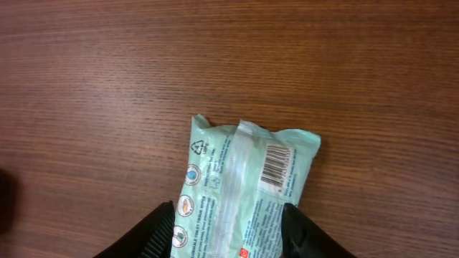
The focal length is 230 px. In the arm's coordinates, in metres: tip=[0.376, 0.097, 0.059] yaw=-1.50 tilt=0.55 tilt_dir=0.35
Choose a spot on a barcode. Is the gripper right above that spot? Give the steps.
Barcode: at (276, 160)
Going straight down, the gripper lands at: (238, 196)
Error right in the picture ≈ 0.022 m
Error up in the picture ≈ 0.021 m
Picture right, in the arm's axes = (cos(yaw), sin(yaw)) = (cos(-1.50), sin(-1.50)) = (0.071, -0.997)
Picture up, in the arm's axes = (-sin(yaw), cos(yaw)) = (0.997, 0.071)
Move = error right · picture right + error up · picture up = 0.022 · (0.071, -0.997) + 0.021 · (0.997, 0.071) = (0.022, -0.020) m
Goal = tip + move = (0.376, 0.097) + (0.022, -0.020) = (0.398, 0.077) m
Length of the move = √(0.022² + (-0.020)²) = 0.030 m
Lined up (within 0.02 m)? 0.030 ≥ 0.02, so no
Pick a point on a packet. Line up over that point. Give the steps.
Packet: at (247, 170)
Going straight down, the gripper lands at: (238, 196)
Error right in the picture ≈ 0.005 m
Error up in the picture ≈ 0.014 m
Picture right, in the arm's axes = (cos(yaw), sin(yaw)) = (cos(-1.50), sin(-1.50)) = (0.071, -0.997)
Picture up, in the arm's axes = (-sin(yaw), cos(yaw)) = (0.997, 0.071)
Move = error right · picture right + error up · picture up = 0.005 · (0.071, -0.997) + 0.014 · (0.997, 0.071) = (0.014, -0.004) m
Goal = tip + move = (0.376, 0.097) + (0.014, -0.004) = (0.390, 0.093) m
Length of the move = √(0.014² + (-0.004)²) = 0.015 m
Lined up already (within 0.02 m)? 0.015 < 0.02, so yes
